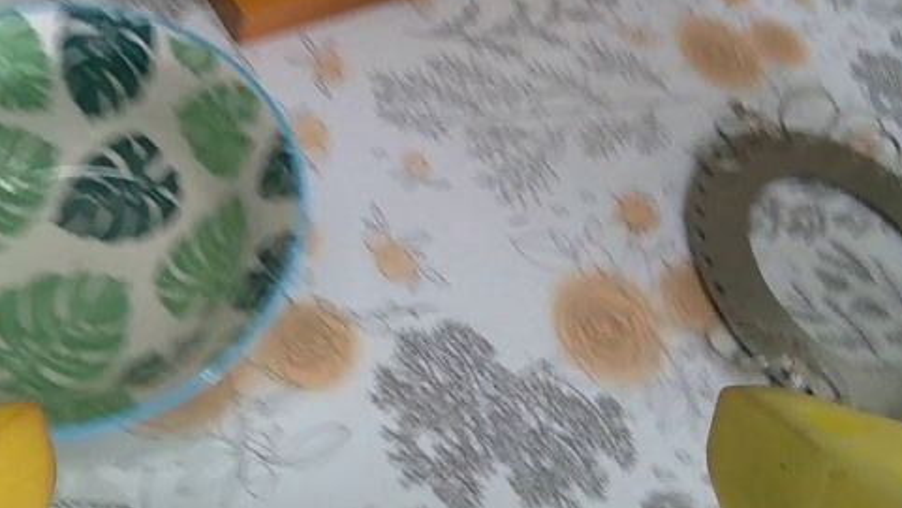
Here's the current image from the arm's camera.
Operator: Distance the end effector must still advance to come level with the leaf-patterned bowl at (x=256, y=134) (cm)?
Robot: 12
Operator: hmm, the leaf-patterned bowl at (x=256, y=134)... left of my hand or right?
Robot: left
